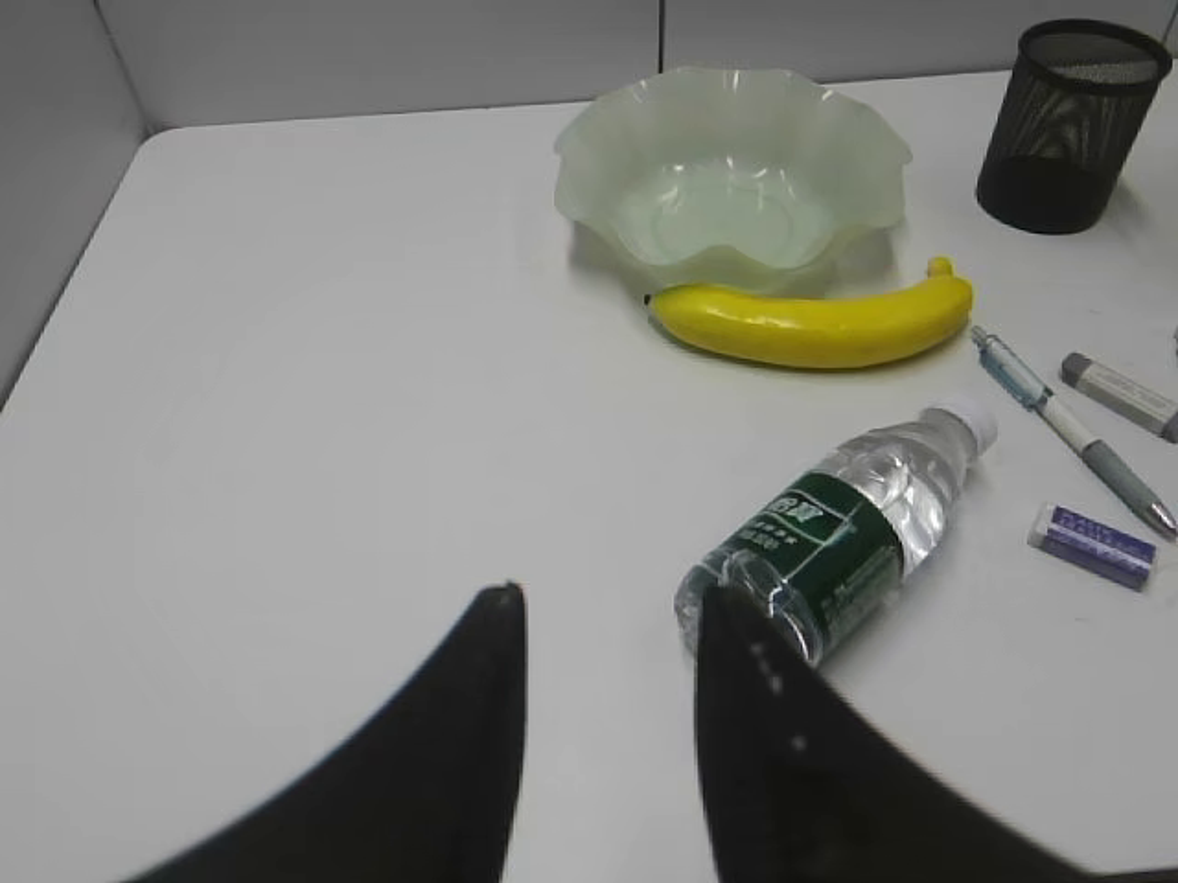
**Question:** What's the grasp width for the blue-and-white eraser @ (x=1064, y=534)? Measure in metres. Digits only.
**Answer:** 0.021

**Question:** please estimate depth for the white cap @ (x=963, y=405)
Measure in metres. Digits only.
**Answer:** 0.424

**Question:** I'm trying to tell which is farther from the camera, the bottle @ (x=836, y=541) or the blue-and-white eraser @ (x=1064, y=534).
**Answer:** blue-and-white eraser

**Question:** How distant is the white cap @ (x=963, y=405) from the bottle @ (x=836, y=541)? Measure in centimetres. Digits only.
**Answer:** 12.4

